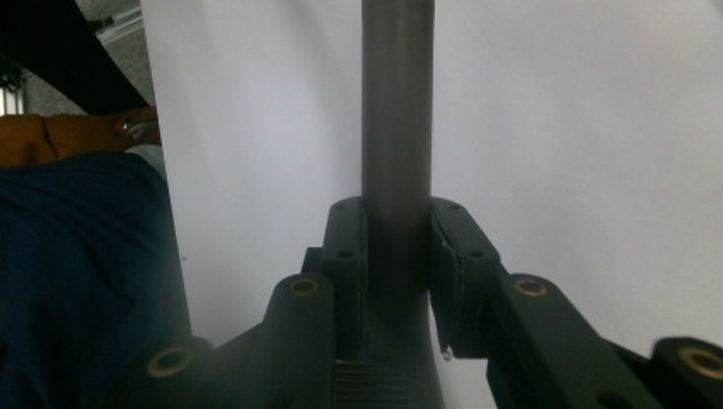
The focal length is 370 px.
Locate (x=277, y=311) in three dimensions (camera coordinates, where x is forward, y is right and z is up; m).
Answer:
(0.064, -0.014, -0.018)

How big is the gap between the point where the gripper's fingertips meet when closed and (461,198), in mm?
76

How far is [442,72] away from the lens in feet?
0.641

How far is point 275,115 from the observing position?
0.674ft

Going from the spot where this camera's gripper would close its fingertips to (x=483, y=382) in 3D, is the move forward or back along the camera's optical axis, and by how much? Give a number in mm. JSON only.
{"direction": "forward", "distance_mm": 42}

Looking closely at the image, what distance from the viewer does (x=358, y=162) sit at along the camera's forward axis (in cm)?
19.0

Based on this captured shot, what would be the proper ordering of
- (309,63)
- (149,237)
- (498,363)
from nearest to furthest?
(498,363) < (309,63) < (149,237)

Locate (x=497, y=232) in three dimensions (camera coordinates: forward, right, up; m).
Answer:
(0.170, 0.063, -0.013)

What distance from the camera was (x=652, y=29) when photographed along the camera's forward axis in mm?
182

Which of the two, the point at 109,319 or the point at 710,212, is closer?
the point at 710,212

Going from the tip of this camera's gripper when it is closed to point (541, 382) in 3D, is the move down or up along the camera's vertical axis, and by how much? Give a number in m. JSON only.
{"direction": "down", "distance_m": 0.016}

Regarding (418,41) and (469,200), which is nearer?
(418,41)

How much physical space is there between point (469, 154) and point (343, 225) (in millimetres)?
116

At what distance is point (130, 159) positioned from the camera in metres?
0.326

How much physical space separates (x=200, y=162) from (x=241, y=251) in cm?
5.8

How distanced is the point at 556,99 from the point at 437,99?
0.058 m

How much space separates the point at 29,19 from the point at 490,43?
362mm

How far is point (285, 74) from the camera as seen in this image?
0.211 metres

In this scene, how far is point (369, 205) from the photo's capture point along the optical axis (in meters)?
0.087

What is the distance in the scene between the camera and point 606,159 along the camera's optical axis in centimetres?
17.0

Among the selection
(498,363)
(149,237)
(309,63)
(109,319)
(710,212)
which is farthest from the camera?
(149,237)

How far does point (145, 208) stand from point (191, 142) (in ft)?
0.365

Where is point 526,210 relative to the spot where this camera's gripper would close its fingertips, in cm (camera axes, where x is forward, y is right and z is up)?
(5.8, 6.7, 0.6)

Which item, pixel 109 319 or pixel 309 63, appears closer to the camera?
pixel 309 63

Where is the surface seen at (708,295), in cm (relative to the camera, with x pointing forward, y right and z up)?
(14.9, 14.1, -3.7)

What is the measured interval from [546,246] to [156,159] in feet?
1.064

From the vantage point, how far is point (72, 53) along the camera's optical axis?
352 mm
